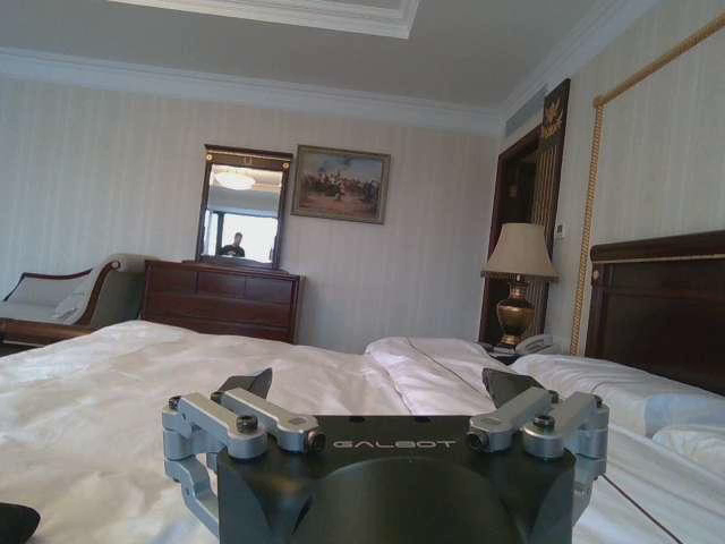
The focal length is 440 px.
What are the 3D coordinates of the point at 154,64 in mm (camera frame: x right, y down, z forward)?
(-1649, -1729, 3580)

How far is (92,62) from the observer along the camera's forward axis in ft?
11.878

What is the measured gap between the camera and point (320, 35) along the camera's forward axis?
9.689 ft

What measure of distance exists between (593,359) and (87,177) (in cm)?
397.2

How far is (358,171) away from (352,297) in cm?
108.8

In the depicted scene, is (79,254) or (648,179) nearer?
(648,179)

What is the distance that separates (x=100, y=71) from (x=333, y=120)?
1.987m

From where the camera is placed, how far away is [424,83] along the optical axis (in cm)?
349.7

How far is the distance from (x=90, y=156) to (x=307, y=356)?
3.302 meters

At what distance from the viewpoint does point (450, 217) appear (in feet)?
12.711

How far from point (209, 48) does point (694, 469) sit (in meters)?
3.618

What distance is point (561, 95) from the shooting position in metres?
2.744

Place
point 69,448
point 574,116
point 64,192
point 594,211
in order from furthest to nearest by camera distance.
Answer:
point 64,192, point 574,116, point 594,211, point 69,448

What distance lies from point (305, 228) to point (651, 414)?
3.027 metres

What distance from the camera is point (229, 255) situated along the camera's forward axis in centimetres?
378.1

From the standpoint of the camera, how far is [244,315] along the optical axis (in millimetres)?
3338

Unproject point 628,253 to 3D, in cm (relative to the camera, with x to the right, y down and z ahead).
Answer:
(115.2, -9.9, 187.7)

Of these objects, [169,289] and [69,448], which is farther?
[169,289]

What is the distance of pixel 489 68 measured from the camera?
3.182 meters

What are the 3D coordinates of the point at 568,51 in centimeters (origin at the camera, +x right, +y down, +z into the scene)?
(130.6, -139.6, 272.8)

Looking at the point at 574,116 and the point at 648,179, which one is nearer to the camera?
the point at 648,179

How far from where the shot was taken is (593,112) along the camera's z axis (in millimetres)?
2398

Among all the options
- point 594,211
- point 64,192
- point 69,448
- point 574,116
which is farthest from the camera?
point 64,192
